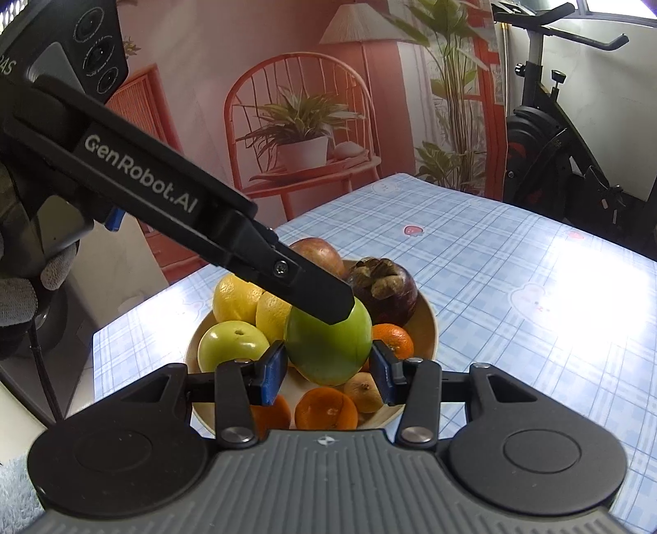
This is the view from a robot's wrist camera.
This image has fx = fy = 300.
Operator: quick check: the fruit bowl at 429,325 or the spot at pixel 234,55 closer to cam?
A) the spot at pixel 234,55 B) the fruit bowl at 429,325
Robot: B
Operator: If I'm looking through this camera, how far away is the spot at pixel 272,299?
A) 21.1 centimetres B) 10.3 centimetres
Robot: A
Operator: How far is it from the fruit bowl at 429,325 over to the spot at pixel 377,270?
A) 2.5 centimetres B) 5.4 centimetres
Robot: B
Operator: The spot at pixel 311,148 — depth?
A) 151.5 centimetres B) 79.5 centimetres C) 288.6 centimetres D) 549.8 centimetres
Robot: B
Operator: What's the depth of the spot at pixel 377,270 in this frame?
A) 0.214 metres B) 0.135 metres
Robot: A
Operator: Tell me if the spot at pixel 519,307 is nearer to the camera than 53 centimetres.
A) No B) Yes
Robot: B
